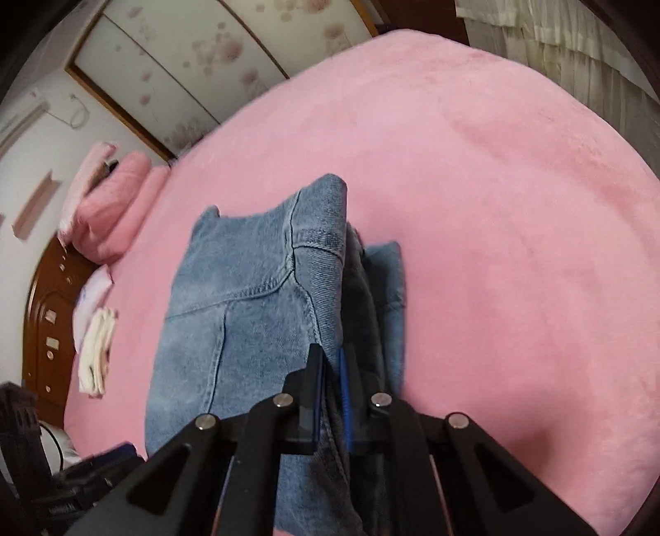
Question: How far does pixel x=523, y=348 lie from the point of view of this shot in millimeters? Return JSON.
Answer: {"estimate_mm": 116}

Question: I'd like to know the distance between pixel x=151, y=166 and pixel x=427, y=141. (in millimeters) Return JSON.
Answer: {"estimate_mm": 1671}

Question: Estimate the camera's range to pixel x=427, y=141. (in millimeters) Return JSON.
Answer: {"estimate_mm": 231}

Question: Of pixel x=302, y=67 and pixel x=338, y=231, which is a longer way from the camera? Return JSON.
Answer: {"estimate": "pixel x=302, y=67"}

